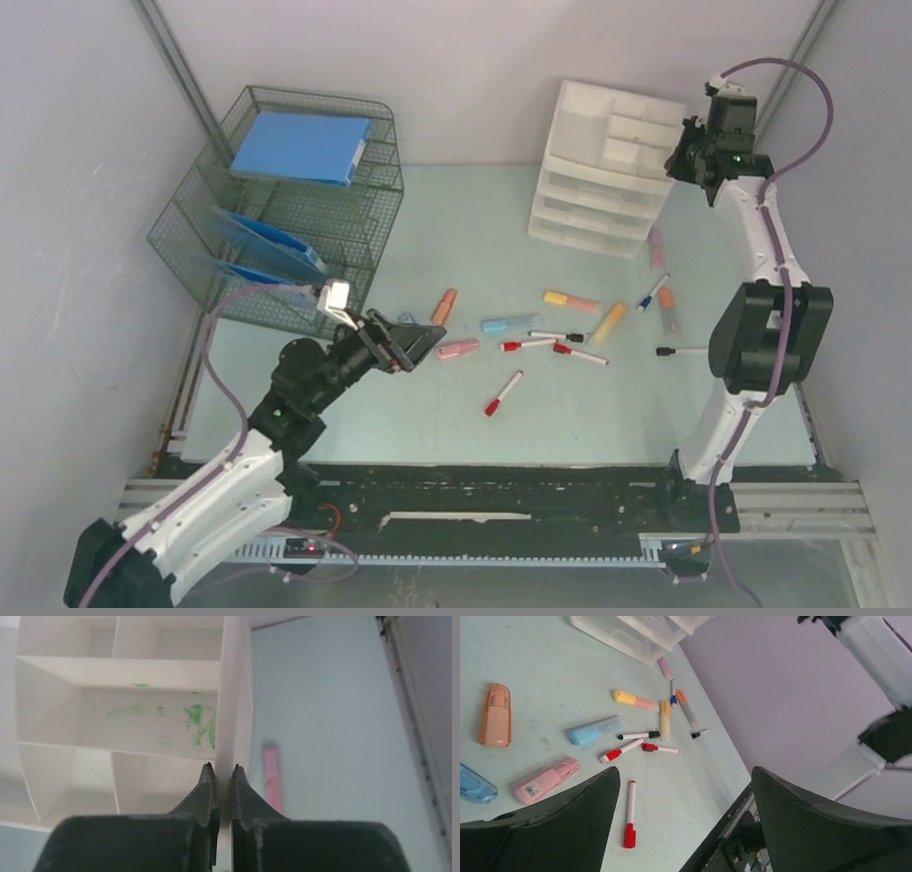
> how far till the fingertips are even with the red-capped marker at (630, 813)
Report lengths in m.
0.06m.
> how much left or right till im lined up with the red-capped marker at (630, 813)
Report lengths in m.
Left by 0.09m.
